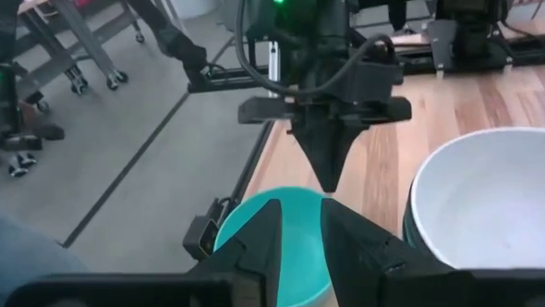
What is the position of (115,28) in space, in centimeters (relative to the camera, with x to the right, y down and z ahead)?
(-181.0, -143.7, 343.4)

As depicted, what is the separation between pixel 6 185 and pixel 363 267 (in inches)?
120.34

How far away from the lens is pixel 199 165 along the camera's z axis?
6.179ft

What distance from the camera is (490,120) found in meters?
0.467

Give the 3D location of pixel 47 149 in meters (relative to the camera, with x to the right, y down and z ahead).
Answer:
(-1.934, -0.036, 2.549)

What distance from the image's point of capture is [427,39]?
67.1 centimetres

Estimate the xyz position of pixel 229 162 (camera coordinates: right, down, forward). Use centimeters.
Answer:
(-26.1, 5.4, 182.4)

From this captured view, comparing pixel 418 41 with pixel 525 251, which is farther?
pixel 418 41

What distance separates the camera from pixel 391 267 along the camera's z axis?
0.061m

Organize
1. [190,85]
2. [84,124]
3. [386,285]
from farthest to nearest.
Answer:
[84,124] → [190,85] → [386,285]

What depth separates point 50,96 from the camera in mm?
3449

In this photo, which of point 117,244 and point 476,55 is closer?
point 476,55

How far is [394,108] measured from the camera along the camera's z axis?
0.320 metres

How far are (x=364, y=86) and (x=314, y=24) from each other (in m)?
0.078

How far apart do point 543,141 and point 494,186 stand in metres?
0.051

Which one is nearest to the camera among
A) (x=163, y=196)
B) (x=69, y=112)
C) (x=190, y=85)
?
(x=190, y=85)

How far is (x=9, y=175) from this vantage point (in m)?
2.403

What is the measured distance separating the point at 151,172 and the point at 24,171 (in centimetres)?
126.0

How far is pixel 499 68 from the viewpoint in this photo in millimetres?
547

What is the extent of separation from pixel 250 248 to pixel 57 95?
421.0 cm

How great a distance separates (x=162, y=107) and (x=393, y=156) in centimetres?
240.4

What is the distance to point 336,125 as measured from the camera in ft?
0.992
